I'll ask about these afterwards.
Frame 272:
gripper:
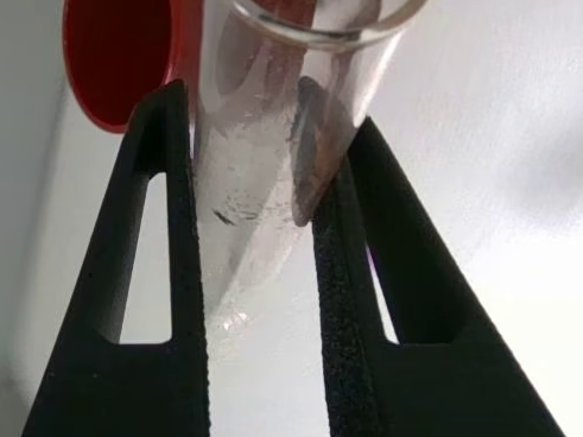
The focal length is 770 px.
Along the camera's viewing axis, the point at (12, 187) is 51.2 centimeters out.
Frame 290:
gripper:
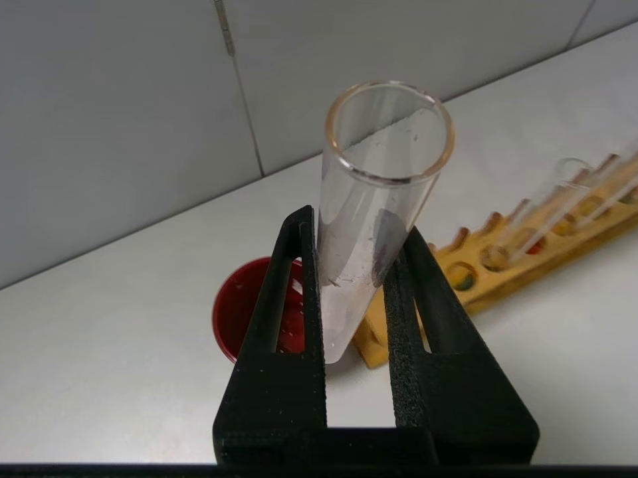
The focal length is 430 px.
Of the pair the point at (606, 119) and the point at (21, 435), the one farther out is the point at (606, 119).
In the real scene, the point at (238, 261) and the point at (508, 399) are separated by 35.5 centimeters, point to point.
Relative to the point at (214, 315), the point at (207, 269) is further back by 11.7 centimeters.
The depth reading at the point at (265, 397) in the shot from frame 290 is 7.4 centimeters.
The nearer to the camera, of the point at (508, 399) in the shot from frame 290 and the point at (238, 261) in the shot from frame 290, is the point at (508, 399) in the shot from frame 290.
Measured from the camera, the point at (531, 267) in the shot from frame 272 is 28.0 centimeters away.
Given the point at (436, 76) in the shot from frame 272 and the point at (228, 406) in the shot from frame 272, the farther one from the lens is the point at (228, 406) in the shot from frame 272.
